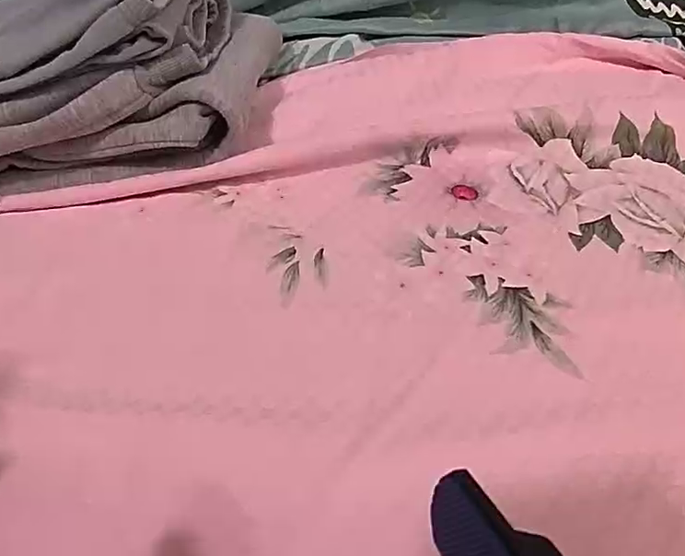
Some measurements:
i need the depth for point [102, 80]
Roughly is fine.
About 0.29 m from the camera.
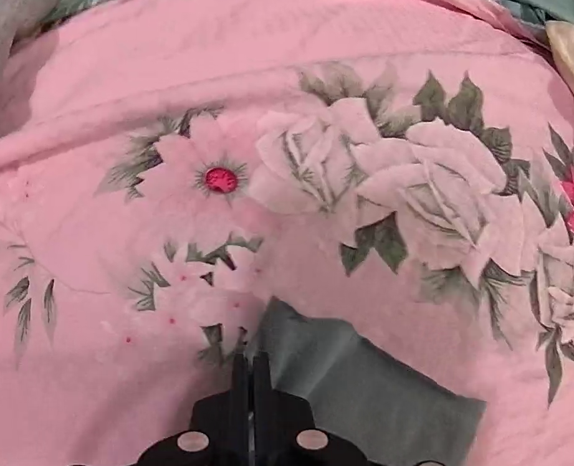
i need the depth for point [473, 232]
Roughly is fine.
About 0.18 m from the camera.
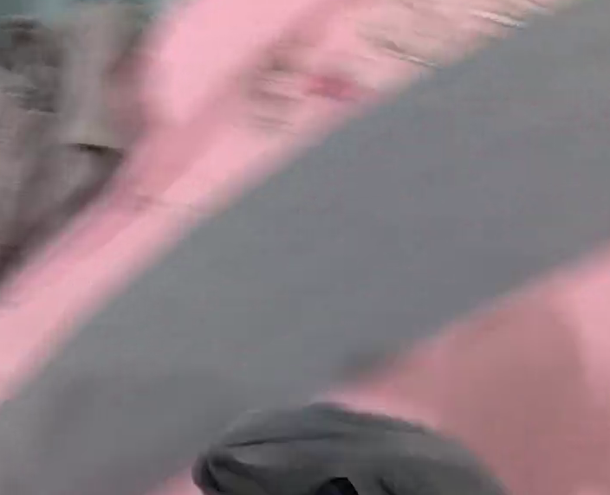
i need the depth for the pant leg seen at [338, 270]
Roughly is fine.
About 0.23 m from the camera.
